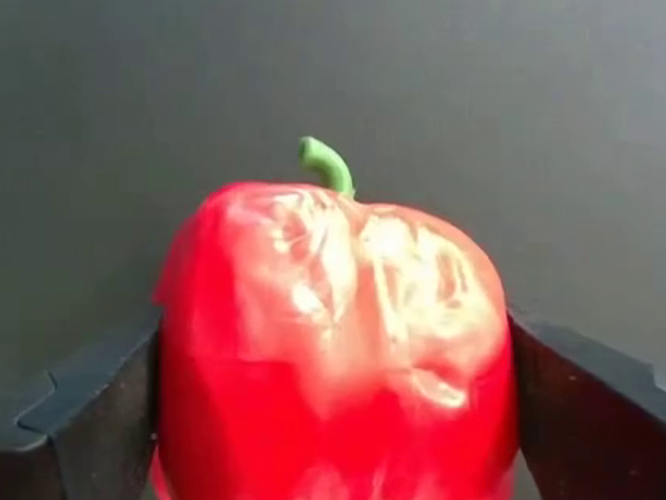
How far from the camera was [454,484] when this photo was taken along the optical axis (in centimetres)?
8.1

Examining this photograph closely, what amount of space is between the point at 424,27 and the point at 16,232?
0.138 m

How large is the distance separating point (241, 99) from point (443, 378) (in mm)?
109

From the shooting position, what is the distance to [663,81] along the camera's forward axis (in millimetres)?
173

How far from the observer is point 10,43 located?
0.485ft

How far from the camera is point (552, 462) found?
0.087 m

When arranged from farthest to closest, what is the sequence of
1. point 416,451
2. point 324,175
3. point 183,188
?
point 183,188 → point 324,175 → point 416,451

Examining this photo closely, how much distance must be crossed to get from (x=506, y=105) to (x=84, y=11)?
0.437 ft

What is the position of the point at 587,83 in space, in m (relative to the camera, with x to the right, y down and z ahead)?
(0.080, -0.053, 0.170)

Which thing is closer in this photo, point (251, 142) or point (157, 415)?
point (157, 415)

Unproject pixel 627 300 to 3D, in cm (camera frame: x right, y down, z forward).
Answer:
(8.8, 1.5, 16.2)

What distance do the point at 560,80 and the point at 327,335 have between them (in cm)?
13.4

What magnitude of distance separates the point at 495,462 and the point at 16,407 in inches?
2.84

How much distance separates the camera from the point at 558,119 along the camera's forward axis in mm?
167

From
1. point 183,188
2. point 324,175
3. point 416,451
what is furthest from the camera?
point 183,188

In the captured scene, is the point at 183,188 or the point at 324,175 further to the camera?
the point at 183,188

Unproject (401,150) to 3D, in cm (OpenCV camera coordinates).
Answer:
(2.1, -3.0, 16.0)

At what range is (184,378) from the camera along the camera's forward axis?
0.081 meters

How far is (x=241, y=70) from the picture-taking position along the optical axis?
0.513 ft

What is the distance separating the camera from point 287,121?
156mm

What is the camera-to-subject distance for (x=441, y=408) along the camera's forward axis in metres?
0.080

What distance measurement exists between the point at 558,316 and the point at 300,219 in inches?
4.25

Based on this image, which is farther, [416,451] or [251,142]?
[251,142]
